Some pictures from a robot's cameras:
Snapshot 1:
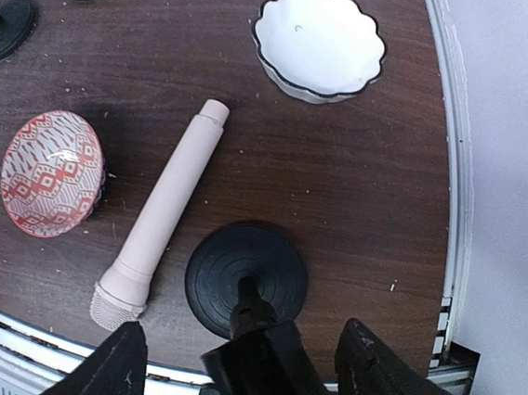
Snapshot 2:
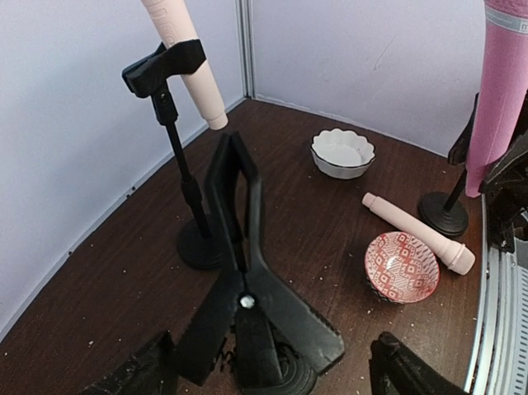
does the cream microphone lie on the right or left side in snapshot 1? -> Left.
